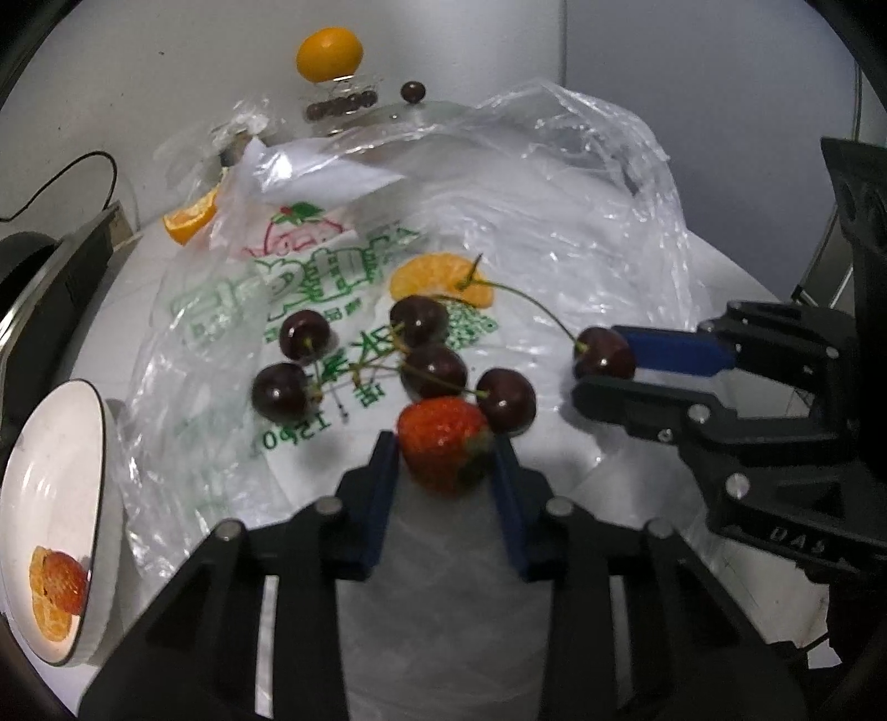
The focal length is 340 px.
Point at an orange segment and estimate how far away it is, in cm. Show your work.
Pixel: (441, 278)
Edges: (392, 273), (487, 283)
Size in the image = sqrt((487 - 392)^2 + (283 - 273)^2) = 96 px
Real size ≈ 5.4 cm
Distance from the camera = focal length * real size / size in the image = 340 * 5.4 / 96 = 19.1 cm
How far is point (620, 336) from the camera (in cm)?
12.1
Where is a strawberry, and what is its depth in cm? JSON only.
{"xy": [443, 444], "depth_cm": 10.2}
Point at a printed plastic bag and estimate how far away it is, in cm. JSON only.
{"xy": [310, 278], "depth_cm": 20.5}
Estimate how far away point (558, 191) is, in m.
0.17
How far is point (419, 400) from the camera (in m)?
0.13
